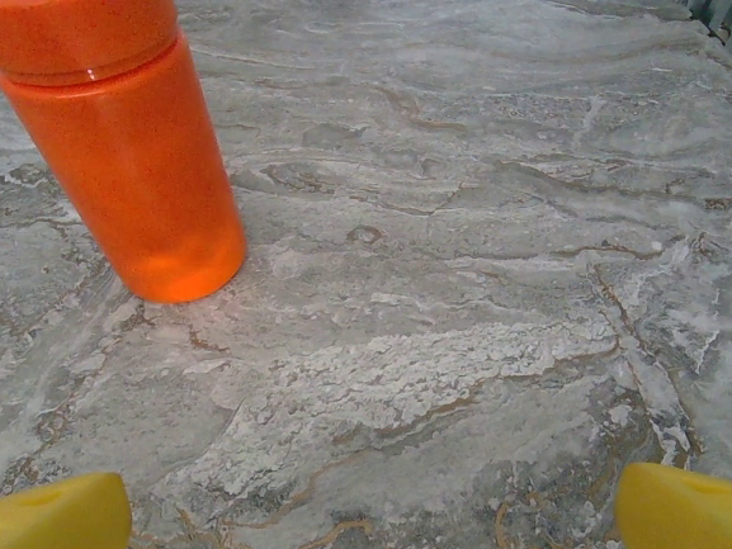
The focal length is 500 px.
How far ahead of the fingertips is the orange-red bottle located at 95,75, measured along the gripper's pointing direction?
Roughly 69mm.

Is the lid located at 39,41 inside 60mm of the manipulator's finger tips? Write 1 for yes and 0 for no.
0

left/right + up/down from the gripper axis to the orange-red bottle located at 95,75
Move 70mm left and 71mm up to align with the orange-red bottle located at 95,75.

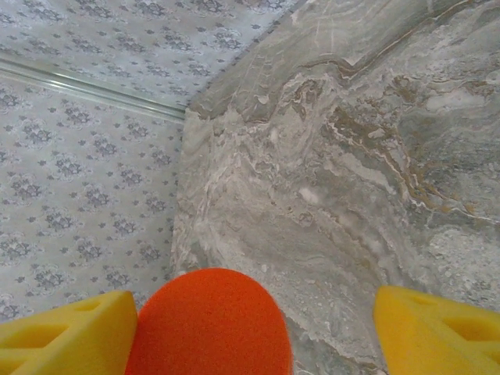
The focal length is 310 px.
left/right + up/down from the gripper axis to the orange cap located at 211,322
Move 14mm left and 8mm down to align with the orange cap located at 211,322.

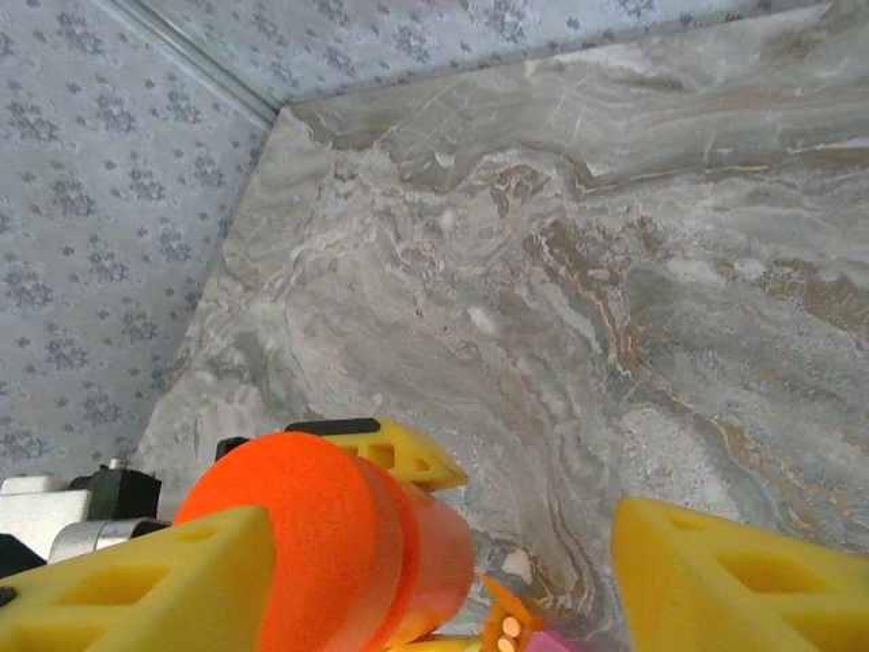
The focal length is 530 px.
left/right + up/down from the gripper axis to the orange bottle located at 375,557
Move 13mm left and 14mm down to align with the orange bottle located at 375,557.

